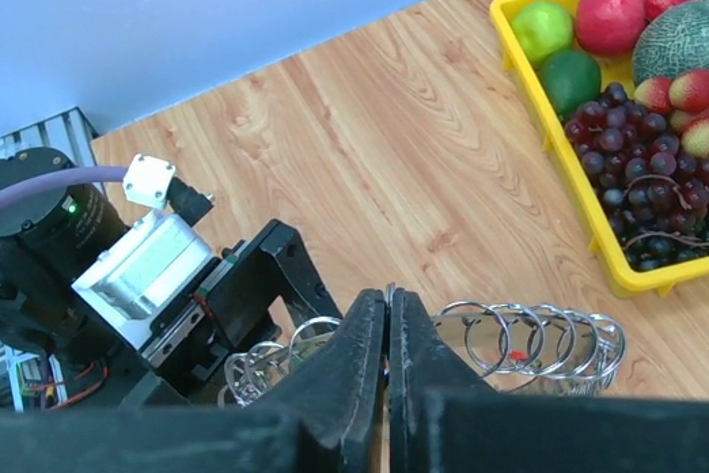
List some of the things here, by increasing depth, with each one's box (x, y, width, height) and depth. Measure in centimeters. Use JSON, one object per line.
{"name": "dark green lime", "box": [538, 49, 64, 69], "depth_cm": 59.4}
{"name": "green apple", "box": [511, 0, 64, 65], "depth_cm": 62.6}

